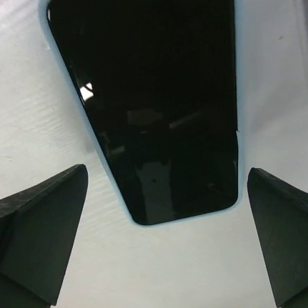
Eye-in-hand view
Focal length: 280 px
From the tips of the fingers, how far is it to the phone at (153, 101)? Round it.
4 cm

